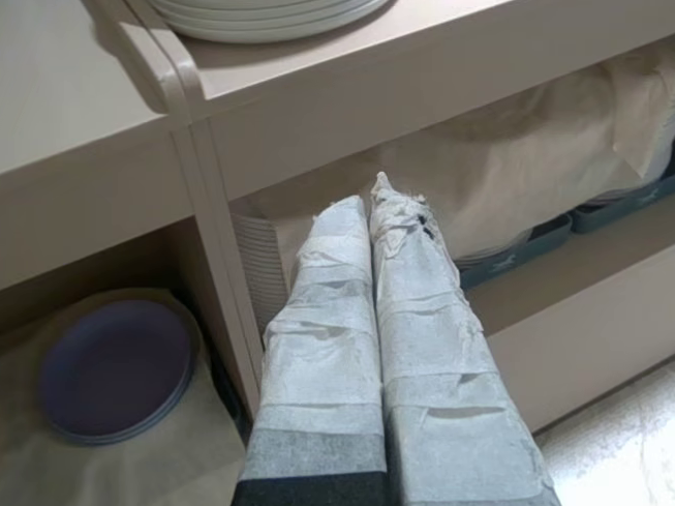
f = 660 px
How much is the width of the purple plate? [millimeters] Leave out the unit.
203
